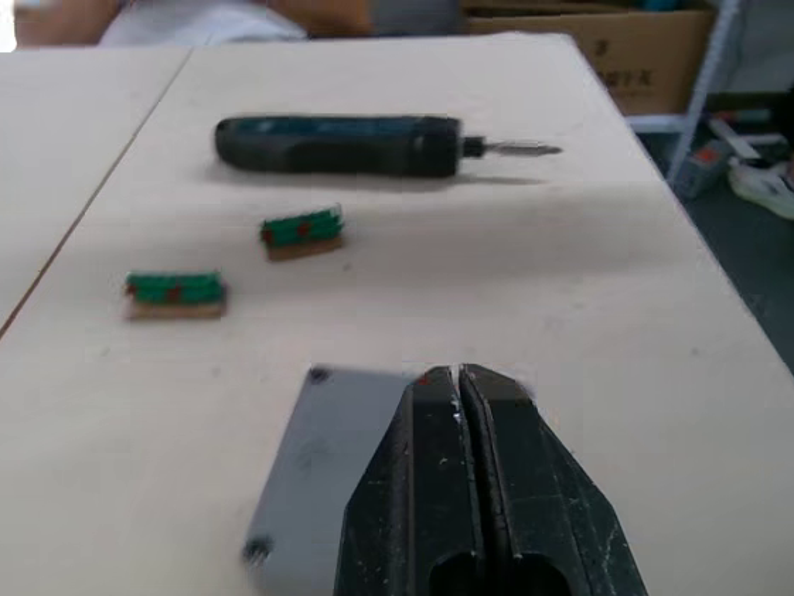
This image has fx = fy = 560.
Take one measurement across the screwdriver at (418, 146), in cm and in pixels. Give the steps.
True size ≈ 24.4 cm
Edges: (215, 146), (554, 146)
Size in pixels = 554 - 215 = 339 px
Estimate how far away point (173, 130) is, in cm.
44.2
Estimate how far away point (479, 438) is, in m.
0.072
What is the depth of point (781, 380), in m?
0.255
